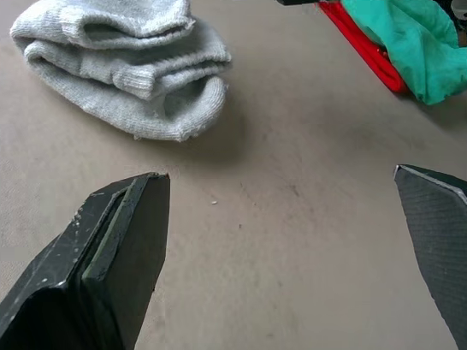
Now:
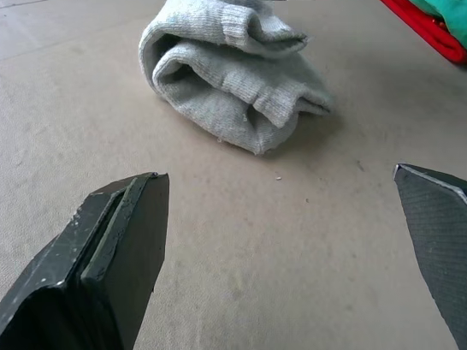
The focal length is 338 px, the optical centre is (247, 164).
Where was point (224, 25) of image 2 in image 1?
moved
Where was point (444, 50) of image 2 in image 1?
[385, 79]
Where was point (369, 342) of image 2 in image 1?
out of view
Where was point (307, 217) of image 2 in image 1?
[238, 243]
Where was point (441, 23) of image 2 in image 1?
[385, 53]
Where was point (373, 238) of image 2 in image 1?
[300, 265]
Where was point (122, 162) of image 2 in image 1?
[50, 179]
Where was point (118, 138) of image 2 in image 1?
[48, 153]
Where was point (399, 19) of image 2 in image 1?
[348, 43]
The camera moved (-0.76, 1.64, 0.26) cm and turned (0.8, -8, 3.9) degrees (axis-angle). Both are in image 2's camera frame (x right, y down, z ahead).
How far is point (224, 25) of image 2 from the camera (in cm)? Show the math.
In image 1: it moved, so can't triangulate
Estimated depth ≈ 15.6 cm
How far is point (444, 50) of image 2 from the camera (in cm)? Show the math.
In image 1: (385, 79)
Lens distortion: small
Corrected for the turn = (385, 79) rotated by (-0.8, 8, -3.9) degrees = (437, 67)
Disparity in y = 67 - 50 = 17 px
Pixels from centre = 67 - 164 = -97 px
Depth = (focal length · move down - pixels from centre · move ahead) / disparity = (338 · 1.64 - (-97) · 0.26) / 17 = (554.32 - (-25.22)) / 17 = 579.54 / 17 = 34.1 cm
